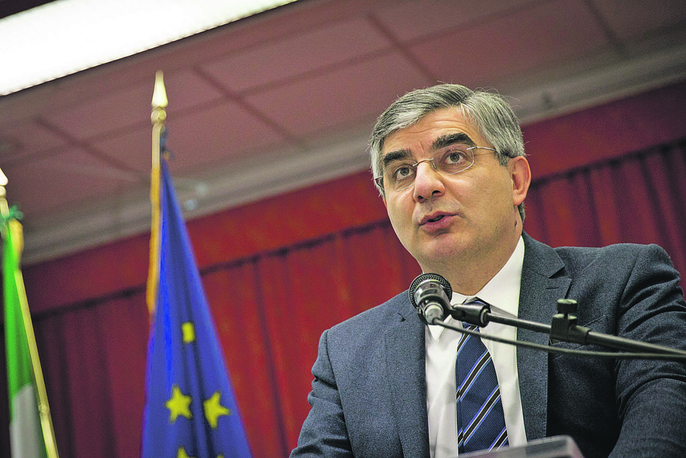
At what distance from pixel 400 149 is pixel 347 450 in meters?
0.74

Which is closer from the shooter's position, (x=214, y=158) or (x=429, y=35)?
(x=429, y=35)

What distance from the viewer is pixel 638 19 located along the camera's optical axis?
406 cm

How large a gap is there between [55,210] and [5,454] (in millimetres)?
2151

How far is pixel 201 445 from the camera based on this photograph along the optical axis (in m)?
2.53

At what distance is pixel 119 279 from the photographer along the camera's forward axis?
18.2 ft

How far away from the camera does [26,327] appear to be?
3.01 metres

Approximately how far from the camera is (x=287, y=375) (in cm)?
516

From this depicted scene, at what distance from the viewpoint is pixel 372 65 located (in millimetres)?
4066

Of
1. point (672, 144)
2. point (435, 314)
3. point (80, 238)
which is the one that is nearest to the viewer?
point (435, 314)

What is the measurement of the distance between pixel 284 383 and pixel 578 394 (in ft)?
13.2

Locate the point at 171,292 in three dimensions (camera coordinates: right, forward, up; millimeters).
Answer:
(-717, 2797, -266)

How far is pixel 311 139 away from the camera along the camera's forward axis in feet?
16.2

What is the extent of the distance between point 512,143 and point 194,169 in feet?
12.0

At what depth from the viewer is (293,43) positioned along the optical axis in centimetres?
367

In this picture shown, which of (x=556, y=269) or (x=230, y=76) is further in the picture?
(x=230, y=76)

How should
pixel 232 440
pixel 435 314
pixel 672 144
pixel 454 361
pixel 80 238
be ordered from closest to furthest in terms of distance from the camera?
pixel 435 314, pixel 454 361, pixel 232 440, pixel 672 144, pixel 80 238

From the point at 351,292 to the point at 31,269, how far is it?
9.13 feet

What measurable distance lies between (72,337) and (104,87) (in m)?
2.77

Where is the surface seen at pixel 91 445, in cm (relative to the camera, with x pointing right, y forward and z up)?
(-206, 549, -177)

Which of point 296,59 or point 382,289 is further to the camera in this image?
point 382,289

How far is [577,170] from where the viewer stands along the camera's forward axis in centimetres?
472

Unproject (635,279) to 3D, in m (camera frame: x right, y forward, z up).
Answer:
(0.62, 1.42, -0.11)
